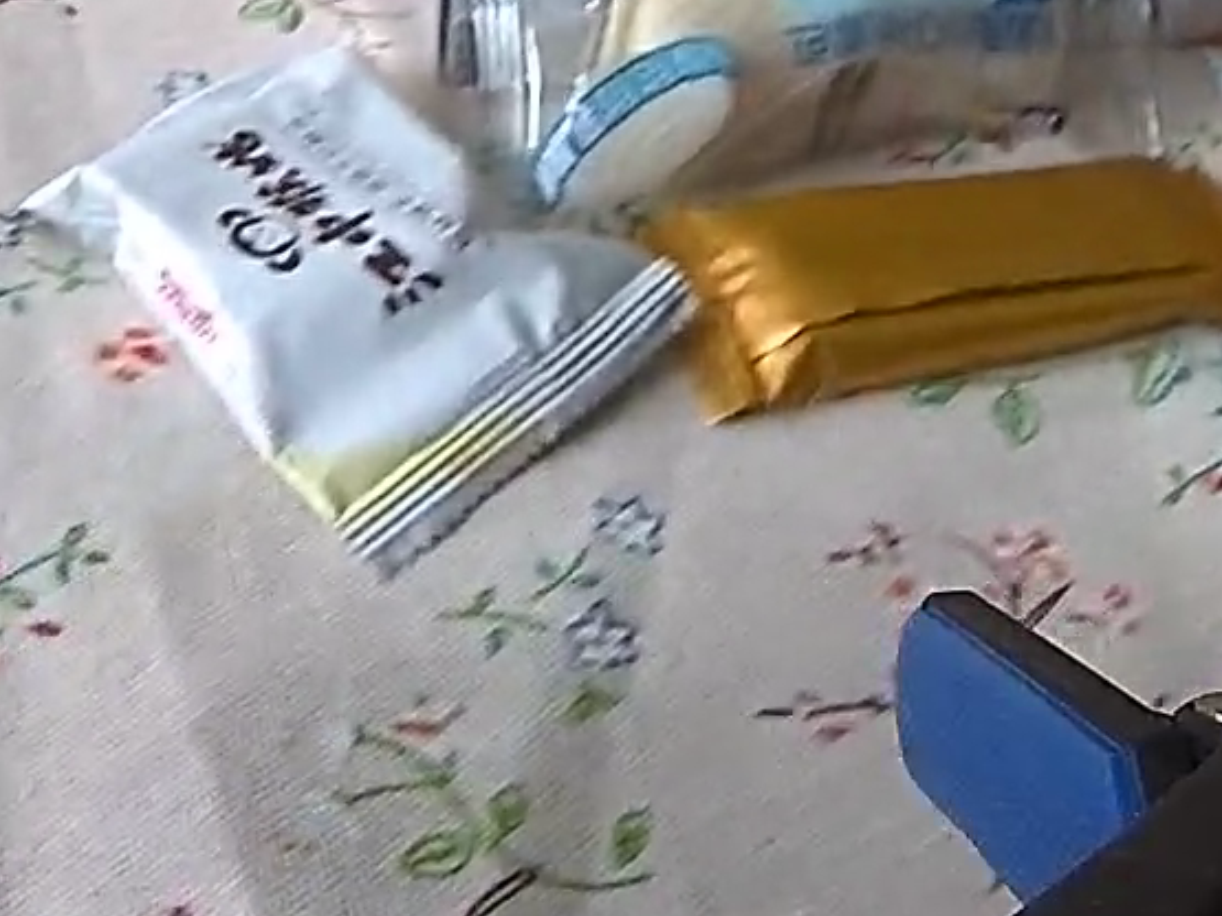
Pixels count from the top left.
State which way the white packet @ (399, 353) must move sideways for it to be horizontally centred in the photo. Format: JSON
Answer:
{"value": "right"}
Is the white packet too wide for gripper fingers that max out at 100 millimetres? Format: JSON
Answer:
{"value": false}
